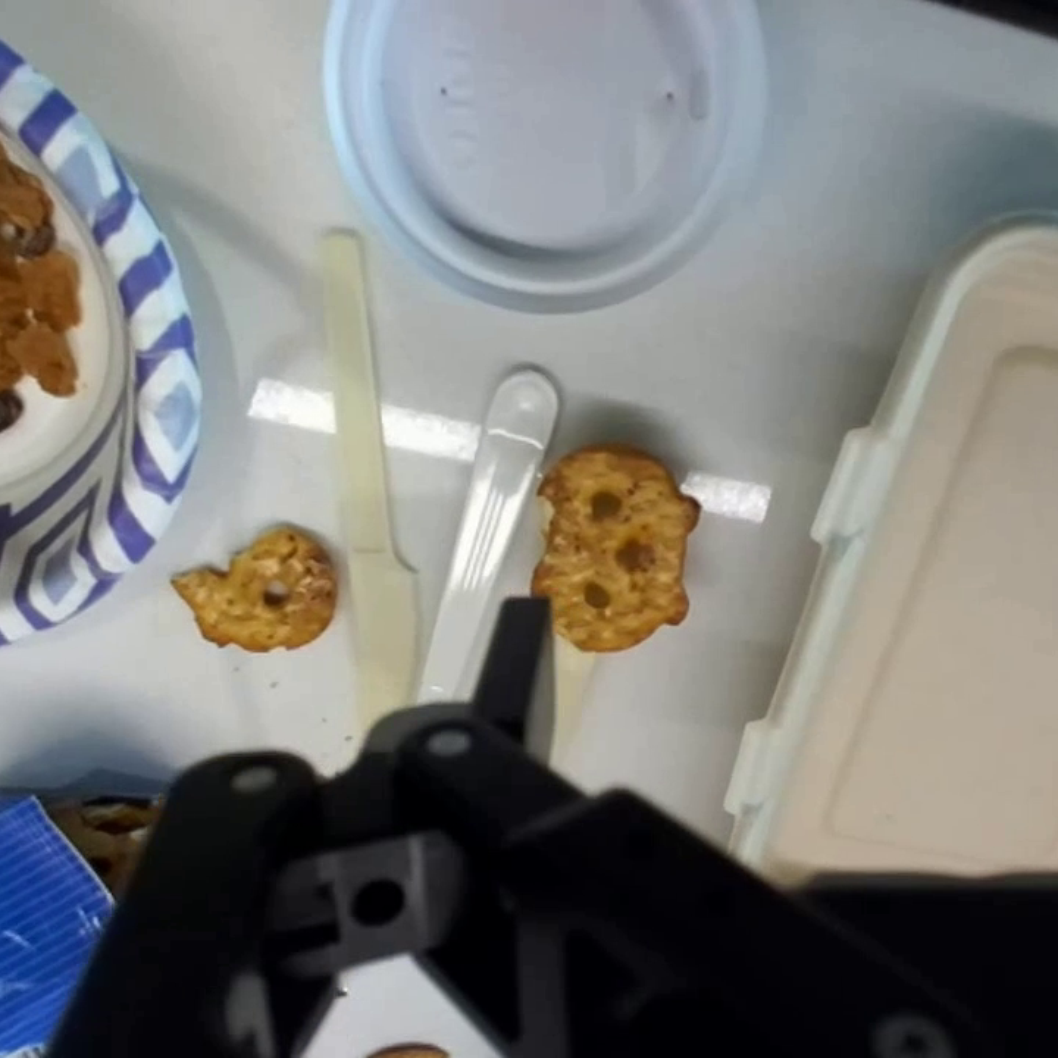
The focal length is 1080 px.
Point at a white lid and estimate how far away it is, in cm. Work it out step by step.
Position in the image: (548, 272)
Opposite edges: (340, 155), (758, 155)
Size in the image = 758 - 340 = 418 px
Physical size ≈ 9.3 cm
Distance = focal length · physical size / size in the image = 1080 · 9.3 / 418 = 24.0 cm
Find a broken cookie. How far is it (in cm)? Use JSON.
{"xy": [262, 592], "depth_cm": 28.7}
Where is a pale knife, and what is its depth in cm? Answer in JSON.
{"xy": [356, 426], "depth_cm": 27.4}
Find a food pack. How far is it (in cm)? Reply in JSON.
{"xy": [1013, 589], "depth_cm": 30.5}
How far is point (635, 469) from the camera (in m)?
0.267
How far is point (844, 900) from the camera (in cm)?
9.1
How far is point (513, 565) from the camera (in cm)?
29.3
